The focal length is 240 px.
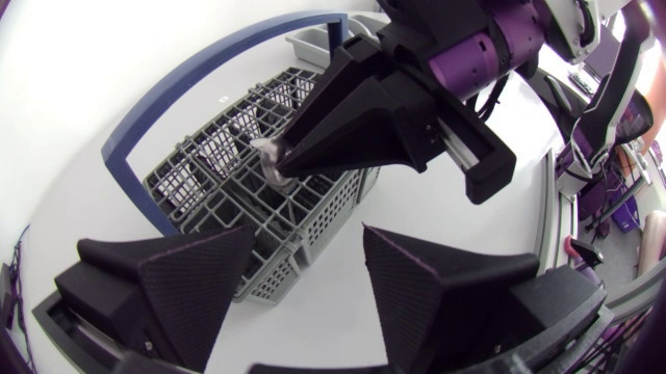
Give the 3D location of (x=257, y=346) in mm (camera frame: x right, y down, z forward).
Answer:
(-70, 188, 191)

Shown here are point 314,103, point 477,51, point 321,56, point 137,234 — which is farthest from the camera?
point 321,56

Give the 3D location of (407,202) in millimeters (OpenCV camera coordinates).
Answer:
(110, 43, 294)

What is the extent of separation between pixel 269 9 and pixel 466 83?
80.7cm

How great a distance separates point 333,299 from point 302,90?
0.227 metres

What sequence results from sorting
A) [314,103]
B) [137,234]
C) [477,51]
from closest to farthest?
[477,51] < [314,103] < [137,234]

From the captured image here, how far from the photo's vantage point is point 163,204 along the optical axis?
0.160m

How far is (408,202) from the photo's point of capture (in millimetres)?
294

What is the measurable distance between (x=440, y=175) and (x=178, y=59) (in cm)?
69.6

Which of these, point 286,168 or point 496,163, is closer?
point 496,163

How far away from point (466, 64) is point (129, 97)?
70.3cm

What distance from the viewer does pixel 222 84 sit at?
0.464m

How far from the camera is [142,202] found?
0.108m

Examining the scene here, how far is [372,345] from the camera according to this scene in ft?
0.632

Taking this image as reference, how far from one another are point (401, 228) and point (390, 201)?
39 mm

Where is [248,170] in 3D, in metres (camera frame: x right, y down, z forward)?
(-0.060, 0.001, 0.181)

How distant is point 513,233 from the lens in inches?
10.09

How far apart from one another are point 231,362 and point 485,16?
352mm

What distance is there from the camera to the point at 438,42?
89 mm

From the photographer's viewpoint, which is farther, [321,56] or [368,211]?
[321,56]

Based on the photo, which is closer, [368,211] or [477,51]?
[477,51]

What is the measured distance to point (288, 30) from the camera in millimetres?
131

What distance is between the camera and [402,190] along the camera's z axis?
304 millimetres
